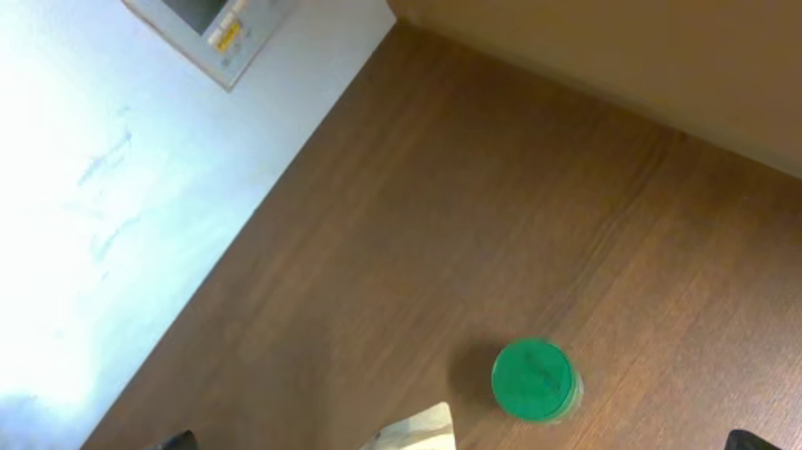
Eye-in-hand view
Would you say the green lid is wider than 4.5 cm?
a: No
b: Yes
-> b
